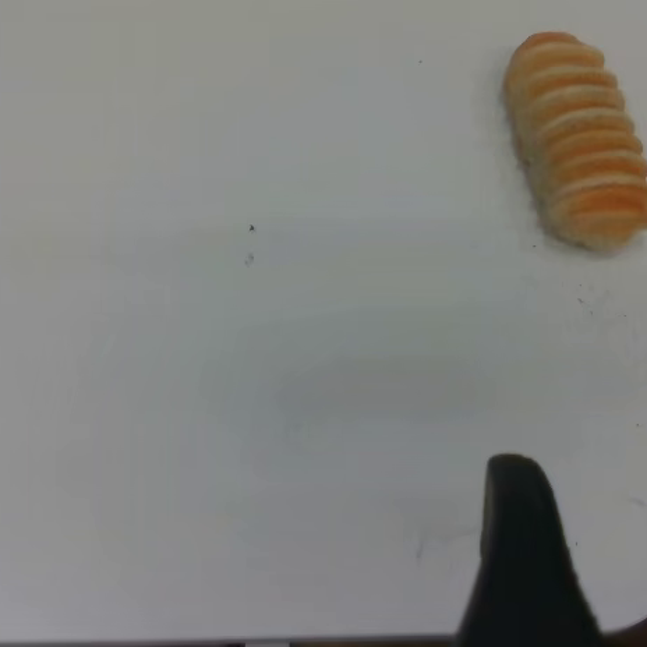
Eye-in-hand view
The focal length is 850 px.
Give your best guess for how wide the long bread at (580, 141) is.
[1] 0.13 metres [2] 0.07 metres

2

